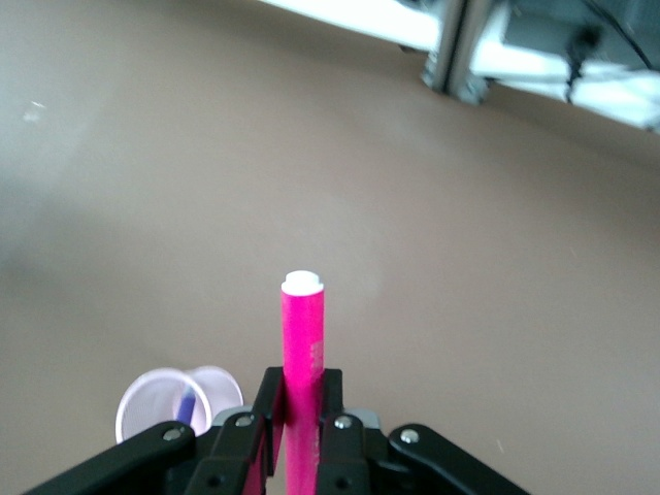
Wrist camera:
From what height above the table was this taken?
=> 45.1 centimeters.
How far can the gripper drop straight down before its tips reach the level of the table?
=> 28.1 centimeters.
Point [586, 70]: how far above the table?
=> 2.5 centimeters.
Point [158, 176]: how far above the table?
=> 0.0 centimeters.
